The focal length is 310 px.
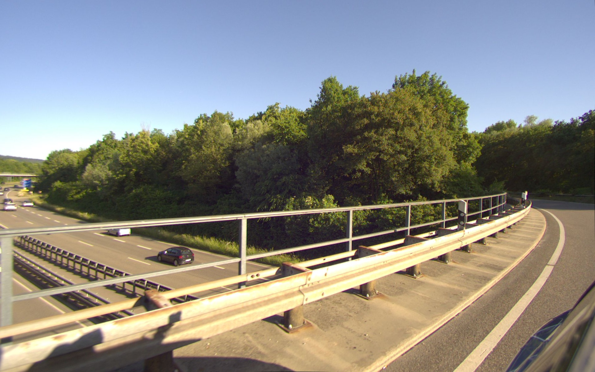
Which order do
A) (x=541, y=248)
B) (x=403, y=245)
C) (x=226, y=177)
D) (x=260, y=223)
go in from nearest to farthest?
(x=541, y=248) < (x=403, y=245) < (x=260, y=223) < (x=226, y=177)

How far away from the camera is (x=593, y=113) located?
55.2 metres

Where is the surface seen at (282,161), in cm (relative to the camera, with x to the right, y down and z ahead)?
(-135, -250, 3838)

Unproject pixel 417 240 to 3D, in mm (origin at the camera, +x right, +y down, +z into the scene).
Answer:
(10296, 4588, 25506)

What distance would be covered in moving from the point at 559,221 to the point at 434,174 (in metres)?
16.5

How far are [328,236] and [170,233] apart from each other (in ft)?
68.1

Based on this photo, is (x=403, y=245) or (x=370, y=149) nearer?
(x=403, y=245)

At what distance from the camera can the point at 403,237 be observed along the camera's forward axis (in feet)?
86.6

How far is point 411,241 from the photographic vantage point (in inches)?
1018

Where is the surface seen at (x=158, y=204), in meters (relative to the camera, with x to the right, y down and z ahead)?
(-21.12, 3.26, 48.01)

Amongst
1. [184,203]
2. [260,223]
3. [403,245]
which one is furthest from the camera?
[184,203]

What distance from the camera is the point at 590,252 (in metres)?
6.96

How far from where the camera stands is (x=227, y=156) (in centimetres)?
5130

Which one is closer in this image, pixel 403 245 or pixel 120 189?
pixel 403 245

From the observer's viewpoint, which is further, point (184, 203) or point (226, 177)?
point (226, 177)

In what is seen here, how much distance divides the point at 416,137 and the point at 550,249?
75.6 feet

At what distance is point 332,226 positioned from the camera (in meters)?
30.3

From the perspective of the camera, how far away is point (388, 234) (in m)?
27.1

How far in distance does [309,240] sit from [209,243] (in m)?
11.8

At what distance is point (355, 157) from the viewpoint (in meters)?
28.7

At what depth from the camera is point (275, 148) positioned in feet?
125

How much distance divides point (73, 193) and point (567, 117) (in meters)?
110

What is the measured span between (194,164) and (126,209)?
784 inches
